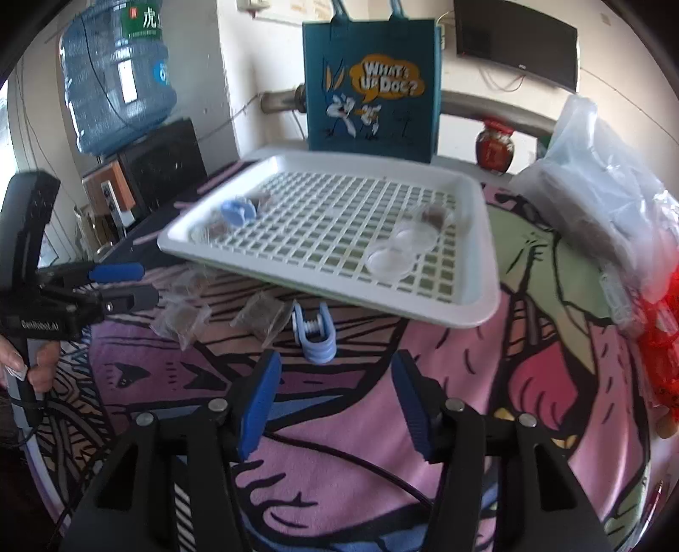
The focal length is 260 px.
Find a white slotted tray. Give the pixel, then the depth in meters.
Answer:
(480, 304), 0.146 meters

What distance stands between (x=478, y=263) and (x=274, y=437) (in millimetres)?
184

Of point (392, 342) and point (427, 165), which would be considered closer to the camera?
point (392, 342)

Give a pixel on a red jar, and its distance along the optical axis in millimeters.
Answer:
[495,147], 377 millimeters

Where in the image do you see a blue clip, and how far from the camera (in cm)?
(238,210), 25.7 cm

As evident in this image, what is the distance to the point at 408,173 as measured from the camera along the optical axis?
1.045ft

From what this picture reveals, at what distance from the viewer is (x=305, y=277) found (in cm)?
16.7

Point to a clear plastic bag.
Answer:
[594, 187]

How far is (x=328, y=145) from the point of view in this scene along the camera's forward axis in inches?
18.85

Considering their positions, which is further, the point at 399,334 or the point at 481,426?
the point at 399,334

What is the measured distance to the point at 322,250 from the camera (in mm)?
229

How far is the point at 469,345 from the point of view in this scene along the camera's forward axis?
0.165 metres

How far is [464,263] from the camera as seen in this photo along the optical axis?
20.4 centimetres

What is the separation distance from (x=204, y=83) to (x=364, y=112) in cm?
38.2

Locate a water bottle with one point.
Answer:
[115, 77]

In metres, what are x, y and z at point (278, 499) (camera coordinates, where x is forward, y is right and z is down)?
(0.103, -0.031, 0.114)

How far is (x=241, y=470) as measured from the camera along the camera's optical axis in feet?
0.376

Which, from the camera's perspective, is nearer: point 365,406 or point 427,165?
point 365,406

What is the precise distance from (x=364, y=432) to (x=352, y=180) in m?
0.306

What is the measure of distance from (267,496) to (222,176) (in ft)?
1.602

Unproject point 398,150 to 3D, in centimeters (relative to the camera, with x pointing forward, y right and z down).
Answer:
(43.4, 11.8, -25.6)

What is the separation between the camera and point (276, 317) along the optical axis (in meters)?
0.172
